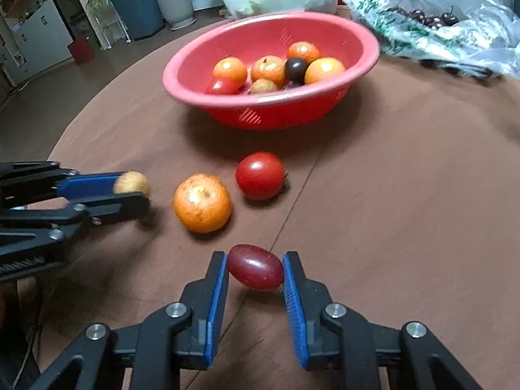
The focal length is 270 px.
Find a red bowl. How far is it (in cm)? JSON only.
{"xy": [249, 39], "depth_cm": 27.9}
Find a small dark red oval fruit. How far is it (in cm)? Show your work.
Pixel: (254, 266)
Edges: (249, 287), (262, 248)
Apparent size = √((262 - 249)² + (287 - 248)²) = 41 px
Actual size ≈ 1.8 cm
Distance from the camera = focal length × actual size / apparent size = 270 × 1.8 / 41 = 11.9 cm
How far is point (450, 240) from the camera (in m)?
0.135
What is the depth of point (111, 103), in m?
0.342
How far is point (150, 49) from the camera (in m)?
1.855
